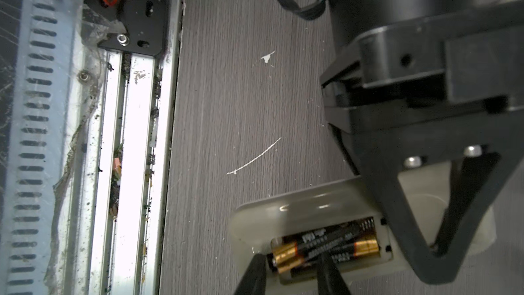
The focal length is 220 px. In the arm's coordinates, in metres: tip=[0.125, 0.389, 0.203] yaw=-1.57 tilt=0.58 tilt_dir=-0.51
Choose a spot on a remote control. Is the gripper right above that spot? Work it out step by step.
Remote control: pixel (316, 208)
Going straight down, the gripper lands at: (284, 254)
Gap right in the picture ~ 0.015 m
Gap up in the picture ~ 0.019 m
Picture right, in the arm's axes = (cos(yaw), sin(yaw)) = (cos(-1.57), sin(-1.57)) = (0.001, -1.000)
Picture up, in the arm's axes = (-sin(yaw), cos(yaw)) = (1.000, 0.001)
Move = gap right * picture right + gap up * picture up = 0.015 * (0.001, -1.000) + 0.019 * (1.000, 0.001) = (0.019, -0.015) m
New position = tip + move = (0.125, 0.389) + (0.019, -0.015) = (0.144, 0.374) m
Distance to move = sqrt(0.019**2 + (-0.015)**2) = 0.024 m
Lined up (within 0.02 m)? 0.024 >= 0.02, so no
